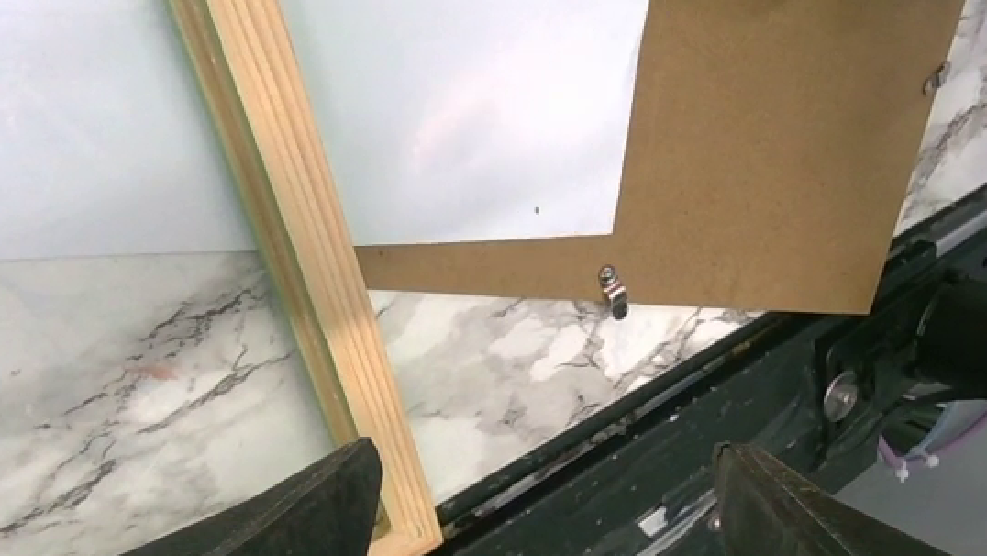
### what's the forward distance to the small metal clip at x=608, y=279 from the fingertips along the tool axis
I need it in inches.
~4.7 in

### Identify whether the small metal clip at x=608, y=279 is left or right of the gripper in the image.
Right

